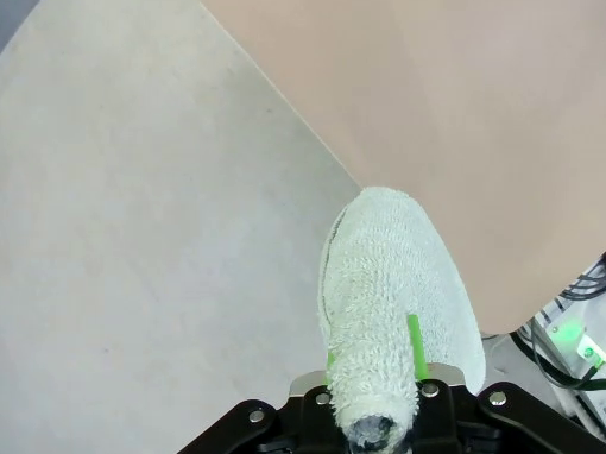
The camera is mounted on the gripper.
Prompt: Tell me whether the white towel at pixel (385, 291) is closer to the camera than the table at pixel (464, 89). True or false?
Response: true

Prompt: What's the depth of the floor at pixel (107, 244) in this frame in mm? A rough figure will do.
Response: It's 1497mm away.

Prompt: From the camera's point of view, is the point at (589, 384) or the point at (215, 269) farther away?
Response: The point at (215, 269), I'd say.

Prompt: Of the point at (232, 332) and the point at (595, 290), which lies nearer to the camera?
Response: The point at (595, 290) is closer.

Prompt: Where along the depth axis is the point at (504, 155), counting from the camera in mm? A rough figure will do.
Response: Approximately 445mm.

Prompt: Range to the point at (291, 13) in mm? A rough figure will do.
Response: 452mm or so.

